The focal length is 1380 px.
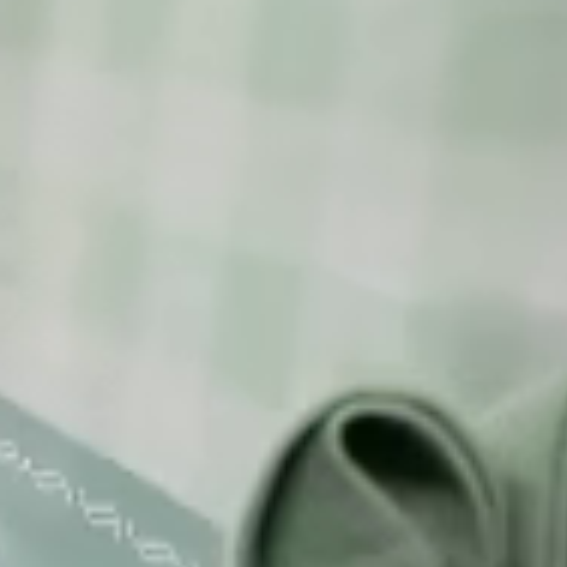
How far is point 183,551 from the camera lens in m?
0.408

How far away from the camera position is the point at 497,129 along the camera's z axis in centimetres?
30.8

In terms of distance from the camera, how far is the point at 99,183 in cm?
44.8

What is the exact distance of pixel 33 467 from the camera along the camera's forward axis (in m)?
0.486

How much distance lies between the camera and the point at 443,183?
1.053 feet

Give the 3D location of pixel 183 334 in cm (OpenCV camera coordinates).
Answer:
(-2.9, 1.5, 40.8)

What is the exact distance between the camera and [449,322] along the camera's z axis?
1.045 ft

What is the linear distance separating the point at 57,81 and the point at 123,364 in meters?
0.101

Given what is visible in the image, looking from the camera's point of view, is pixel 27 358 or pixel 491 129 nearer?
pixel 491 129

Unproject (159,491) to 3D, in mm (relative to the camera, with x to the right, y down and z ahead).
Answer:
(-38, 63, 419)

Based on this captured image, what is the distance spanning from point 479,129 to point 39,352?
0.219m

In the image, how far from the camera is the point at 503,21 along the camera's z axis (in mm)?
308

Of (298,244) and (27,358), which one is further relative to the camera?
(27,358)

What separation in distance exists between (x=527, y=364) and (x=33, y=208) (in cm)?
23.7

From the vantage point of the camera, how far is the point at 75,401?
461 millimetres

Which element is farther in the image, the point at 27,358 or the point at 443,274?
the point at 27,358

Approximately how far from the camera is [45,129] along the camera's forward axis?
1.563ft

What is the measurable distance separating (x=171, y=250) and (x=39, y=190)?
86mm

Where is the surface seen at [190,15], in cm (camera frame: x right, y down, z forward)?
(-2.7, -7.6, 40.7)

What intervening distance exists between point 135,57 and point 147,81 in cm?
1.1
